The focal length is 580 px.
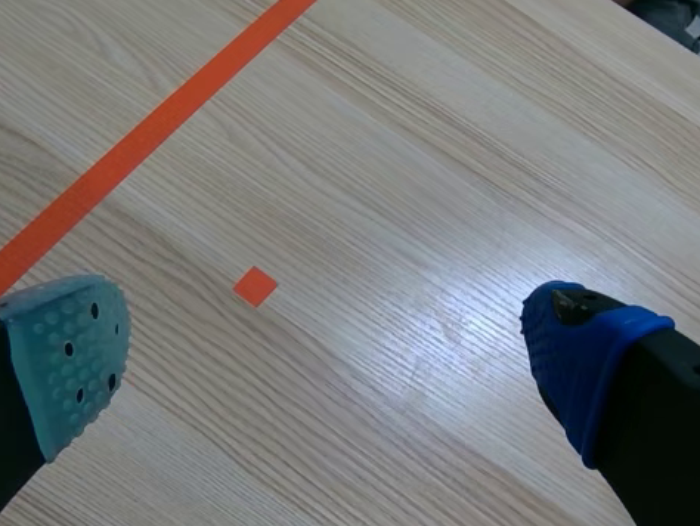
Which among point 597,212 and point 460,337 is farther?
point 597,212

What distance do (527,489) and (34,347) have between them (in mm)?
302

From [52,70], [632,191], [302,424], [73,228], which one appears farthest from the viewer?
[632,191]

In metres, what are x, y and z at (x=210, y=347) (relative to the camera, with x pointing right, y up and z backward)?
(-0.079, -0.049, -0.331)

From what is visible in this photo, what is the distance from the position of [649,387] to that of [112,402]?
29.1 cm

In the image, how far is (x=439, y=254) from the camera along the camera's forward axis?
0.38 m

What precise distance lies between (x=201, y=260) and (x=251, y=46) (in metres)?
0.17

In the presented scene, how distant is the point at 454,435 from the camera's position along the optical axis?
13.07 inches

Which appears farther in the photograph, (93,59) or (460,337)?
(93,59)

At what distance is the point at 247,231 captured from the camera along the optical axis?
363 millimetres

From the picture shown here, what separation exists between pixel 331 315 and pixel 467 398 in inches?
3.77

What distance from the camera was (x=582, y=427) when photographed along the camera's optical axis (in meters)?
0.10

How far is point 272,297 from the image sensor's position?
348mm

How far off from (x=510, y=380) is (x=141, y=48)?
1.081ft

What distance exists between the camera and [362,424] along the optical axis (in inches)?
12.86

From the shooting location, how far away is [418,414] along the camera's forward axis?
0.33m

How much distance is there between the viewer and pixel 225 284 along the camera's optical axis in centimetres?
34.7

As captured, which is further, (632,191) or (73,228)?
(632,191)

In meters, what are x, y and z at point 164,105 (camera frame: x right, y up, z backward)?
(-0.121, 0.103, -0.389)

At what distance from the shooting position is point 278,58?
41.8cm

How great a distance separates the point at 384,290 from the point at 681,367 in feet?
0.93

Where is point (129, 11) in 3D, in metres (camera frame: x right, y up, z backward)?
(-0.153, 0.175, -0.414)

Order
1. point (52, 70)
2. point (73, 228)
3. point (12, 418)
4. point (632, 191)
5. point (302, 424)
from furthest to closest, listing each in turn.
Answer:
1. point (632, 191)
2. point (52, 70)
3. point (73, 228)
4. point (302, 424)
5. point (12, 418)
